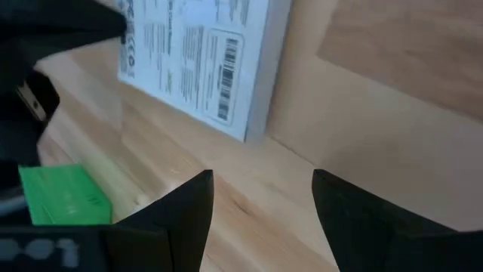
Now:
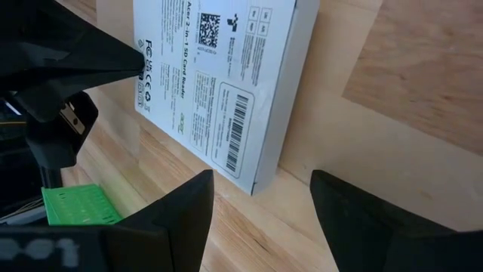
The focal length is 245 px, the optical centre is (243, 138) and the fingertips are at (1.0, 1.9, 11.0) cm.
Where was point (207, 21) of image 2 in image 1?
out of view
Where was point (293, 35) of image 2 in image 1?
out of view
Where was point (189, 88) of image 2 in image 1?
[176, 42]
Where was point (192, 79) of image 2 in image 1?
[178, 32]
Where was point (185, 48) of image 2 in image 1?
[169, 1]
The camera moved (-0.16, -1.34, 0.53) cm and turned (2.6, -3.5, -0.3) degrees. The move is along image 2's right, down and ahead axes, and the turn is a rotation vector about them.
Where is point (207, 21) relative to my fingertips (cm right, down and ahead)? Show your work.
Same point in image 1: out of view, so can't triangulate
Estimated depth ≈ 11.8 cm
Right of the camera = (x - centre x) * depth / focal length = (207 - 243) * 11.8 / 245 = -1.7 cm
Down from the camera = (y - centre y) * depth / focal length = (21 - 138) * 11.8 / 245 = -5.6 cm
From the fingertips = (right, down, depth) - fingertips = (-1.7, -5.6, 11.8) - (1.0, 1.9, 11.0) = (-2.7, -7.5, 0.8) cm
Between the fingers? no
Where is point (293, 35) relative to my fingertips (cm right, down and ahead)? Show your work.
Same point in image 1: out of view, so can't triangulate
Estimated depth ≈ 9.3 cm
Right of the camera = (x - centre x) * depth / focal length = (293 - 243) * 9.3 / 245 = 1.9 cm
Down from the camera = (y - centre y) * depth / focal length = (35 - 138) * 9.3 / 245 = -3.9 cm
From the fingertips = (right, down, depth) - fingertips = (1.9, -3.9, 9.3) - (1.0, 1.9, 11.0) = (0.9, -5.8, -1.7) cm
Between the fingers? no
